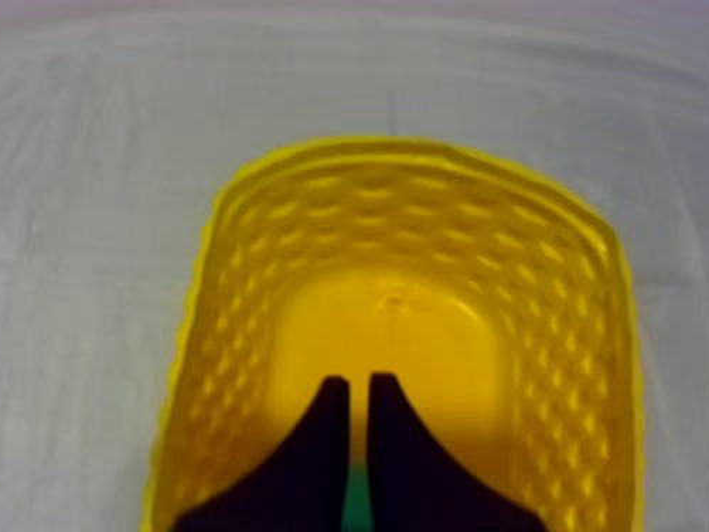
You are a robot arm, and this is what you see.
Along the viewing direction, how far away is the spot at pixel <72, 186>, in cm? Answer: 33.2
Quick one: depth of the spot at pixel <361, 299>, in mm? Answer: 309
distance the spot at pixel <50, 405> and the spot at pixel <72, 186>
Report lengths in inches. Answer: 5.8
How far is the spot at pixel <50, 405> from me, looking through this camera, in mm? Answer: 267
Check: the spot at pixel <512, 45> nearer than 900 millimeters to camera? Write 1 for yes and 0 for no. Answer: 1
